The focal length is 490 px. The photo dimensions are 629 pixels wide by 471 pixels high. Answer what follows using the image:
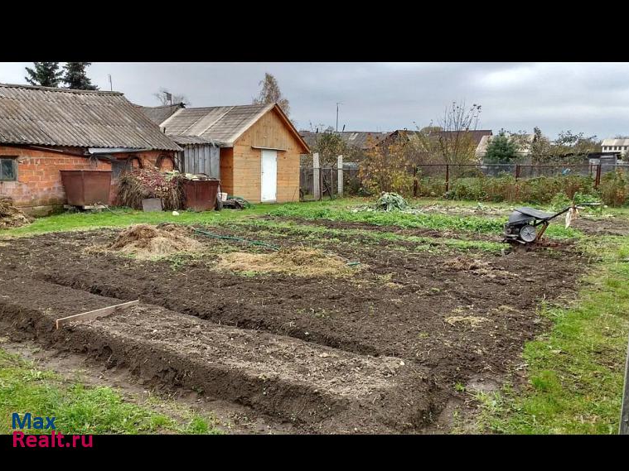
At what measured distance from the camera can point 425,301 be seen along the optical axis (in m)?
6.13

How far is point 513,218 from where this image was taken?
10094 millimetres

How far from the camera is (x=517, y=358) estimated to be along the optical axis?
14.7 ft

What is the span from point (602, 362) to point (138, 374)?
13.4 feet

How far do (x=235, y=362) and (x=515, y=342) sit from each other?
9.07ft

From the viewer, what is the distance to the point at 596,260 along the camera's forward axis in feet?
29.1

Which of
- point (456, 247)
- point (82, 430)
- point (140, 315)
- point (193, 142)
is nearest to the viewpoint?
point (82, 430)

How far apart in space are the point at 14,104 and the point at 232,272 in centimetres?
1384

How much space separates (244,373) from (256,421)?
0.52 metres

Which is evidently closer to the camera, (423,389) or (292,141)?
(423,389)

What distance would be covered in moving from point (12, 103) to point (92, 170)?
357 cm

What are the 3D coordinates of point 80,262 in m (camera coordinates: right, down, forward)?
(-3.99, 0.47, 8.30)

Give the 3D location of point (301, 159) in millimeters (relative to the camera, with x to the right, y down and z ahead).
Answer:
(-784, -4499, 28759)

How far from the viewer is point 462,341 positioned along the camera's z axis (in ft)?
15.7

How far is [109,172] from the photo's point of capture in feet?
53.7

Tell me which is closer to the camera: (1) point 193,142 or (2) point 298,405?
(2) point 298,405

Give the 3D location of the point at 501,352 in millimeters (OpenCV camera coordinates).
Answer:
(1755, 1095, 4587)

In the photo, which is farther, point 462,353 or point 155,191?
point 155,191

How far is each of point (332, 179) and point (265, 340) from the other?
19304 mm

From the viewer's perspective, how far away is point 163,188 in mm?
17200

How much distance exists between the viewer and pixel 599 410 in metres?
3.51

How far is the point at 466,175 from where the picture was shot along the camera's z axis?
2346 centimetres

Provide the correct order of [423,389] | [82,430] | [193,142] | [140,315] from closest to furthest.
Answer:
[82,430], [423,389], [140,315], [193,142]
